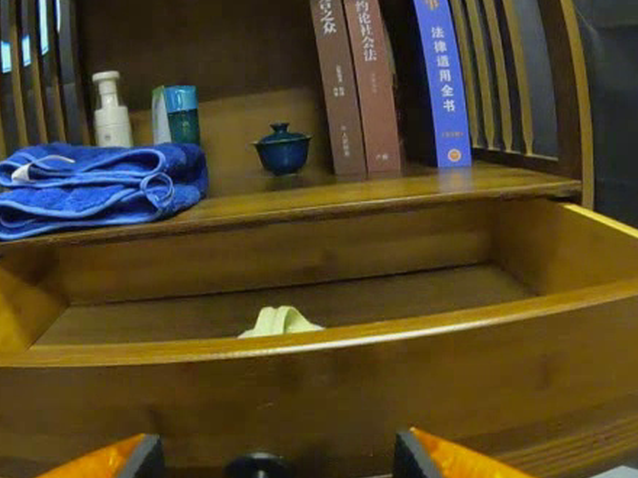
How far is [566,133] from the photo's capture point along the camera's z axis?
0.348 metres

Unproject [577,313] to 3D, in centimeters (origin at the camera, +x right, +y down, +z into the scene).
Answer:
(10.9, 3.4, 17.6)

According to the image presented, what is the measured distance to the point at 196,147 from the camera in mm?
467

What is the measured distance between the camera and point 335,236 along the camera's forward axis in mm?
473

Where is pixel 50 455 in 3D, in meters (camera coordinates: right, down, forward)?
(-0.124, 0.117, 0.174)

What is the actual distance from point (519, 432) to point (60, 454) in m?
0.215

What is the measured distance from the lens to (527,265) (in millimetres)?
422

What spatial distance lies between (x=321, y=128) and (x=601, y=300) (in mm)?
532

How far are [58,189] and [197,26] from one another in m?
0.404

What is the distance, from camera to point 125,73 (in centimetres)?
61.4

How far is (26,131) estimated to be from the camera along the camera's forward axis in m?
0.447

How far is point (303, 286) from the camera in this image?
48.7 cm

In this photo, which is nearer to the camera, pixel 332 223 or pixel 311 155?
pixel 332 223

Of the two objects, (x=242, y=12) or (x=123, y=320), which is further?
(x=242, y=12)

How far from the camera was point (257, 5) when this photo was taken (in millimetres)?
604

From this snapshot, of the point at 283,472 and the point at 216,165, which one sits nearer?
the point at 283,472

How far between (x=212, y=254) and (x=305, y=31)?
399 mm

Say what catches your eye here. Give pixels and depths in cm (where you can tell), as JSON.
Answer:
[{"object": "small dark blue lidded cup", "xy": [282, 147], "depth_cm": 54.4}, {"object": "folded blue towel", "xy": [94, 186], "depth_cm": 34.7}, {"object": "white bottle", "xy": [112, 112], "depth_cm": 52.1}, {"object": "teal box", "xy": [176, 116], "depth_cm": 52.4}, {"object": "countertop", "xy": [355, 193]}]
